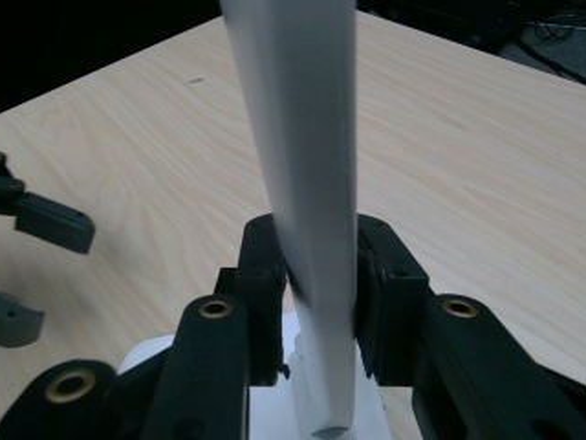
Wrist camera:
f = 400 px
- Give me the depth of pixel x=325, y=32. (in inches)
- 1.8 in
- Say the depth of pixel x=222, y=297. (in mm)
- 71 mm
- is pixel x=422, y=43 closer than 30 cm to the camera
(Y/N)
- N
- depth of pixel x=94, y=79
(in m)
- 0.416 m
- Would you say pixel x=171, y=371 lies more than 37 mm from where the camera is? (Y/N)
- Y
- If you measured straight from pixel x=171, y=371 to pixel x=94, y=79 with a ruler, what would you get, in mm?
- 446 mm
